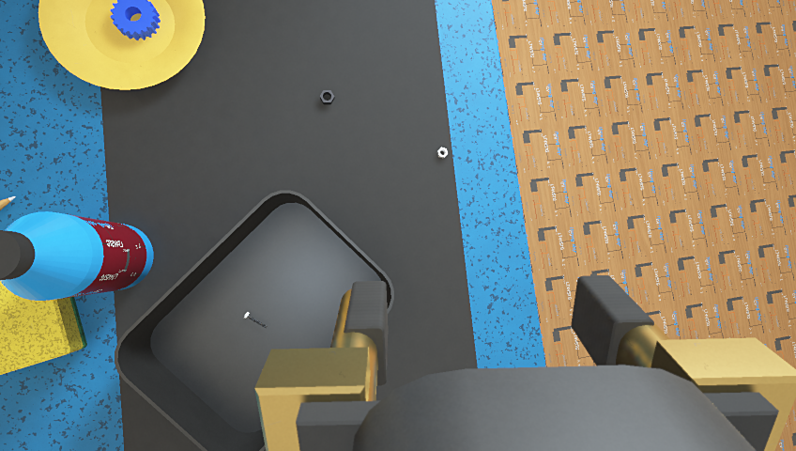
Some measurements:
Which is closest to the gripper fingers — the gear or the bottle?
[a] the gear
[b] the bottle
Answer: [b]
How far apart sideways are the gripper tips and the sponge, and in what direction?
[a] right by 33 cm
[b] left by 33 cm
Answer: [b]
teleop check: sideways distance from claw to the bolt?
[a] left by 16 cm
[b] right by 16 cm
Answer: [a]
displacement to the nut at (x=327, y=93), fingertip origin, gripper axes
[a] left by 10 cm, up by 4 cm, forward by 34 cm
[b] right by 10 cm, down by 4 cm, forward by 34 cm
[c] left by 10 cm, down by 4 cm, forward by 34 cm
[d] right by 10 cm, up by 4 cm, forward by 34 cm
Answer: [a]
